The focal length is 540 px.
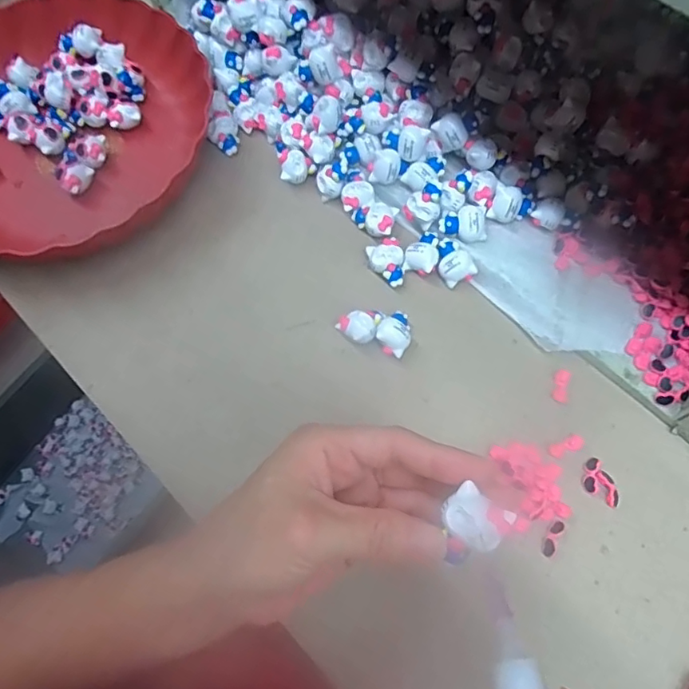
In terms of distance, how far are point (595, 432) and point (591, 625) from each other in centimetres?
12.1

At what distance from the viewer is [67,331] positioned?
1.312 feet

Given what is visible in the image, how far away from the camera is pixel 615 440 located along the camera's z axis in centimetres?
35.5

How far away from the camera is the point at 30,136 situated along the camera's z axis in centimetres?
45.0

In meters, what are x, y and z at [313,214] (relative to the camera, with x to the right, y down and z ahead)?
(-0.024, -0.103, 0.433)

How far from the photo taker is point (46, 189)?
0.446 metres

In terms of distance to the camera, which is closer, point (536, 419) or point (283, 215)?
point (536, 419)

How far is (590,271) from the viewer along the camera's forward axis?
38.5cm

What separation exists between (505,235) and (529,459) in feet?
0.547

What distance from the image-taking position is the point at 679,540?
13.17 inches

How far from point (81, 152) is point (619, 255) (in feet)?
1.377

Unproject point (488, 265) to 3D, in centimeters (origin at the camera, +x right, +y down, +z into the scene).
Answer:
(10.7, -5.8, 39.6)

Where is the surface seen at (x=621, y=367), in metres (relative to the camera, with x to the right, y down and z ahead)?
(0.192, 0.016, 0.365)

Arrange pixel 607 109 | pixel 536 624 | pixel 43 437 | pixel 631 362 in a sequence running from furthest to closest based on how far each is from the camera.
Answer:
pixel 43 437, pixel 607 109, pixel 631 362, pixel 536 624

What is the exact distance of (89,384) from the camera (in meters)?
0.386

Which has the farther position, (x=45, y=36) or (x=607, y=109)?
(x=45, y=36)

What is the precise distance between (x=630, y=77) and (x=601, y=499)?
31.1 cm

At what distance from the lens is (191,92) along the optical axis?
467mm

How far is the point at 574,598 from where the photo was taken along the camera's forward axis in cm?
32.6

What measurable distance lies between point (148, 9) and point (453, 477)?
458mm

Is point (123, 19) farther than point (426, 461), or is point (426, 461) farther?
point (123, 19)

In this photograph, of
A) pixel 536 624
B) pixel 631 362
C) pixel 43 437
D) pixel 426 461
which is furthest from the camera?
pixel 43 437

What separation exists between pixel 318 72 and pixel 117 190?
19.3 cm
